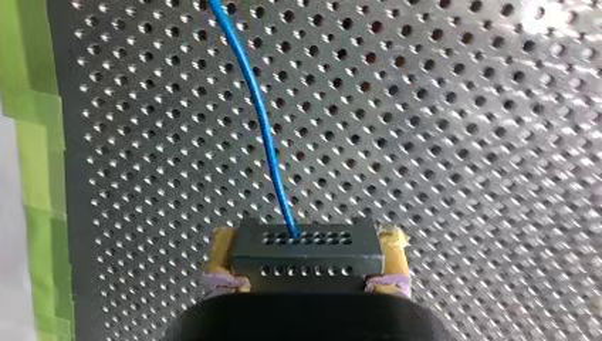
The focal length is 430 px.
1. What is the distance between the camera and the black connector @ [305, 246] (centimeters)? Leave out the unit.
10.8
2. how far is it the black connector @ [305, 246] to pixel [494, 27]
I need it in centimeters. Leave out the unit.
23.5
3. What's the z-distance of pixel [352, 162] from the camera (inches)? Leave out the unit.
13.5
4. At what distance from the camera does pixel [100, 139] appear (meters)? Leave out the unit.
0.356
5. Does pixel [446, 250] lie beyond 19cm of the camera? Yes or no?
Yes
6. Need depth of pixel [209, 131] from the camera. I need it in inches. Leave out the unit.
13.5
